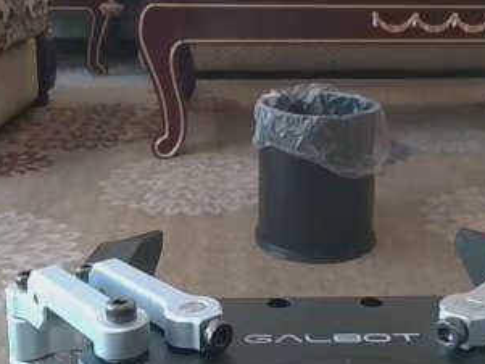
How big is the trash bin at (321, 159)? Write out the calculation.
Actual size ≈ 33.7 cm
Opposite edges: (321, 86), (321, 261)
Apparent size = 261 - 86 = 175 px
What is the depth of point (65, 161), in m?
1.64
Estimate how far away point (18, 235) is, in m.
1.19
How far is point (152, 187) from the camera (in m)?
1.46
